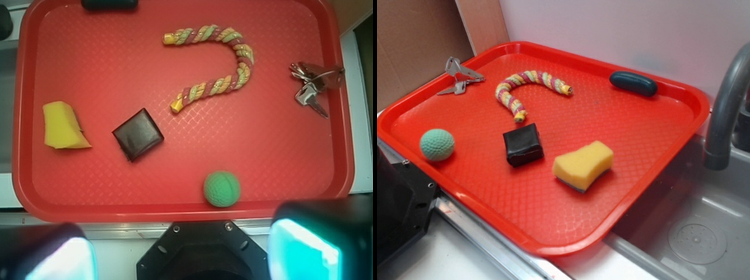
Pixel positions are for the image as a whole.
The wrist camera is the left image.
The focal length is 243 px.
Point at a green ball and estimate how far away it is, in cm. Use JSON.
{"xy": [222, 188], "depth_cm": 25.2}
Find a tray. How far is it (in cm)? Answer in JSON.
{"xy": [181, 208], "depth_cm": 28.0}
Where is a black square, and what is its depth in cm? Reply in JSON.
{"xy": [138, 133], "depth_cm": 28.1}
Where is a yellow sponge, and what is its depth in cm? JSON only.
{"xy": [63, 125], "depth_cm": 27.2}
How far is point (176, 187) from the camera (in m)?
0.290
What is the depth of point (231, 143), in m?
0.296
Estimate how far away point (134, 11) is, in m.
0.313
